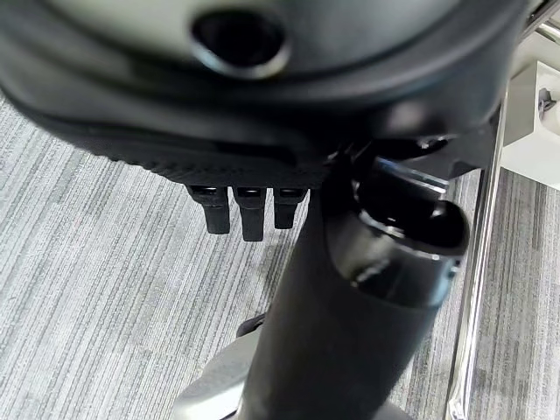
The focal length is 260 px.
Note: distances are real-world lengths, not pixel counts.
The point at 161,346 and the point at 318,293 sit about 61 centimetres from each other.
A straight line from the point at 70,247 to the point at 131,387 would be 31 centimetres long.
Between the point at 161,346 and the point at 318,293, the one more in the foreground is the point at 318,293.
The estimated distance from the point at 333,245 to the point at 163,370 is 63 centimetres.
